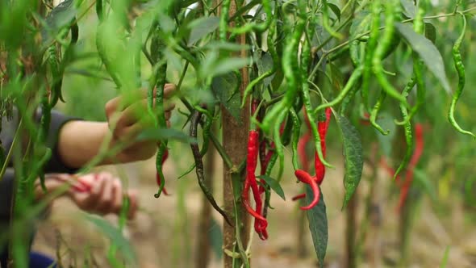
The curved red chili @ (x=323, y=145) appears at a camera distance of 106 cm.
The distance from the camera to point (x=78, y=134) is 159 cm.
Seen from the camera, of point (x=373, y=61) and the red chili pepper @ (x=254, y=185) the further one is the red chili pepper @ (x=254, y=185).
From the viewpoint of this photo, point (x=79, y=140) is 159 cm away.
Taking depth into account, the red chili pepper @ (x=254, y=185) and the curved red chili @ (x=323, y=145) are 10 cm apart.
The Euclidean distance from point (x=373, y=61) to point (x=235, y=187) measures 32 cm.
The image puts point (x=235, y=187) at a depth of 111 cm.
